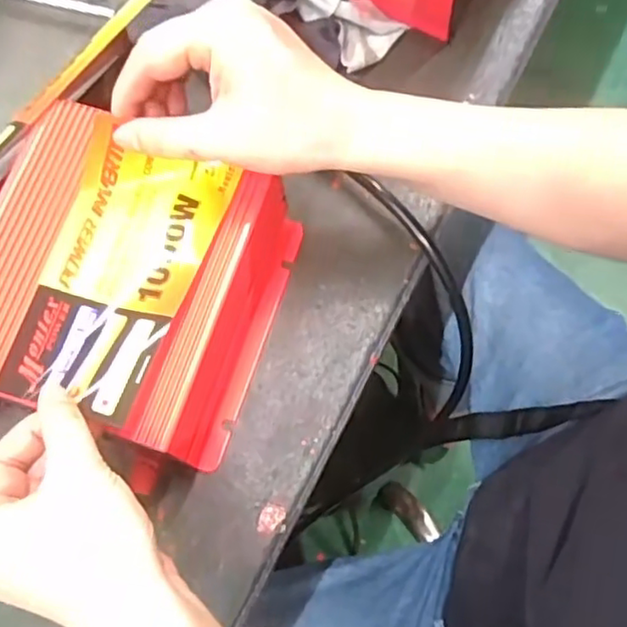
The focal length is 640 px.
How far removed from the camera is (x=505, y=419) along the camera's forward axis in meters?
0.55

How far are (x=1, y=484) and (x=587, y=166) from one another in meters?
0.32

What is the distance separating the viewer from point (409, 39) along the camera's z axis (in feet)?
1.51

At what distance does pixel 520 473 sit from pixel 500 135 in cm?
21.0

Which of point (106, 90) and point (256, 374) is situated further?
point (106, 90)

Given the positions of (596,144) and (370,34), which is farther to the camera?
(370,34)

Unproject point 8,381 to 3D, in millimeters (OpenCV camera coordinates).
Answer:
(-153, 35, 315)

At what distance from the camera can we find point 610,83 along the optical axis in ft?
4.15

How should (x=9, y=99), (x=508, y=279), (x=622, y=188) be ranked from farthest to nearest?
(x=508, y=279) → (x=9, y=99) → (x=622, y=188)

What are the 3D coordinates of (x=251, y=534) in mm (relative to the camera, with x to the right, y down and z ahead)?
(-35, 126, 353)

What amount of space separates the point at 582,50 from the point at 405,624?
3.895 feet

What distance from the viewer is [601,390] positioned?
53.1 centimetres

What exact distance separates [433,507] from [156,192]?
829 mm

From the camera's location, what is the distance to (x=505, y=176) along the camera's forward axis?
337 mm

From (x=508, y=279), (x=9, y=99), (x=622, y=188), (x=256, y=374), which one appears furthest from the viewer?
(x=508, y=279)

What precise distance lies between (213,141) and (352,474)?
80.9 centimetres

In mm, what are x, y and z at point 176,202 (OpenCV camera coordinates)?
(-73, -58, 347)

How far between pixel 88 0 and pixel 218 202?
0.22 metres

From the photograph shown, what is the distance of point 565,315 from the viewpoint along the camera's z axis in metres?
0.59

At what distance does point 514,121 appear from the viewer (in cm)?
35.0

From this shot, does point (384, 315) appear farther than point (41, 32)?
No

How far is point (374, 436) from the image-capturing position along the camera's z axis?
1.06 meters

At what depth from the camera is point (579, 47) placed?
129.9 centimetres
